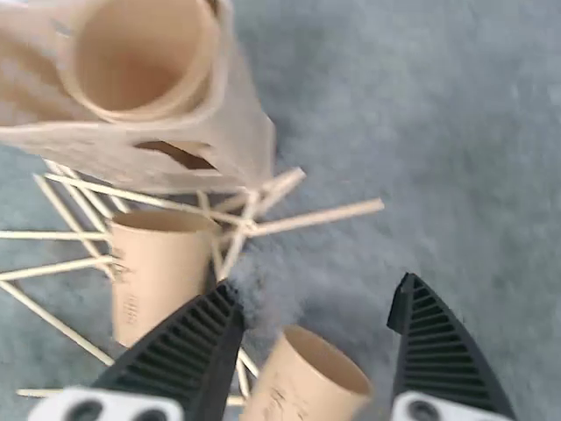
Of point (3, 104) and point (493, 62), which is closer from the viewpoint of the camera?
point (3, 104)

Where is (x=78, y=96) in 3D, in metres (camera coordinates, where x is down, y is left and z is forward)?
(-0.054, 0.099, 0.186)

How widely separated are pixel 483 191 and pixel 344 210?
0.108m

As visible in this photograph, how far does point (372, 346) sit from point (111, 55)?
25.9cm

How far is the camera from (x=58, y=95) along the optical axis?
27.4 cm

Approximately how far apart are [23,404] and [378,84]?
40.1 centimetres

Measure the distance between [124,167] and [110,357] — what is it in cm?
16.3

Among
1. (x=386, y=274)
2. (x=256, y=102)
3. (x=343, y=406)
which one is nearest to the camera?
(x=343, y=406)

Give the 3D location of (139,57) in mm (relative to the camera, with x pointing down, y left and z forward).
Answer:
(-87, 84, 224)

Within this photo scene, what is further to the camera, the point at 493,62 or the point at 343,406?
the point at 493,62

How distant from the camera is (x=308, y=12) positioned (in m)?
0.360

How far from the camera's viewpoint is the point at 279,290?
0.317 metres

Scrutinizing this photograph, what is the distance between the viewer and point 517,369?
286 mm

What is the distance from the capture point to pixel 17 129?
0.197 metres

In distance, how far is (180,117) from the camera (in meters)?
0.192

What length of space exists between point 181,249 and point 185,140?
7.8 cm

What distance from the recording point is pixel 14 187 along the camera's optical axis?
1.196 ft

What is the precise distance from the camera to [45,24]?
0.226m

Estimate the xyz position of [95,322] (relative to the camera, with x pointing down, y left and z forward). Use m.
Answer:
(0.093, 0.161, 0.331)

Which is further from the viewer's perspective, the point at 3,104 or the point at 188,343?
the point at 3,104

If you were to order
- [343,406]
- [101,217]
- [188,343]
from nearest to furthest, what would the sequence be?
[188,343], [343,406], [101,217]

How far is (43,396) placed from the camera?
0.325 m

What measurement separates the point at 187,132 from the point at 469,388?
0.545ft
